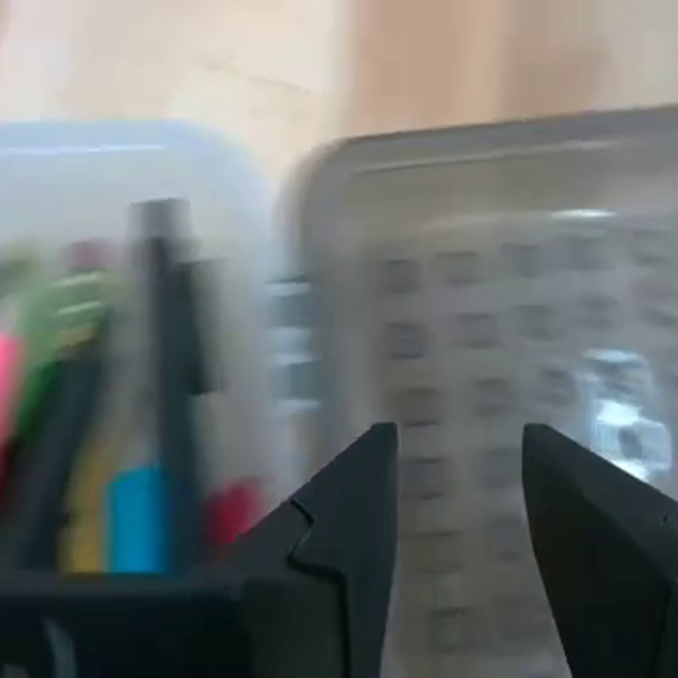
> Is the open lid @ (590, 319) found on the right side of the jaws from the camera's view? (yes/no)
yes
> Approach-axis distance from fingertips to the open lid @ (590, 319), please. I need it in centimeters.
7
